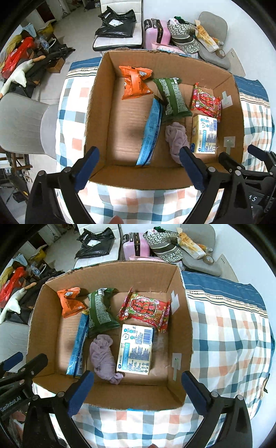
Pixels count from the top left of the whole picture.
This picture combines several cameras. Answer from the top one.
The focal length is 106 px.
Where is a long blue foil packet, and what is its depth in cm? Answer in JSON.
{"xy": [151, 131], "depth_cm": 23.6}
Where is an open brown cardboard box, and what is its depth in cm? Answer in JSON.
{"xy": [96, 107], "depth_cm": 18.7}
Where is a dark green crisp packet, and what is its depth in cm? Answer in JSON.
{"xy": [173, 98], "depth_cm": 23.2}
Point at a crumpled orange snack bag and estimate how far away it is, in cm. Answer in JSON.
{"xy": [136, 84], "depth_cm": 22.2}
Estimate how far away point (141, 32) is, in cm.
73.1
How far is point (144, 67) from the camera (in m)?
0.240
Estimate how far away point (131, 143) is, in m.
0.252
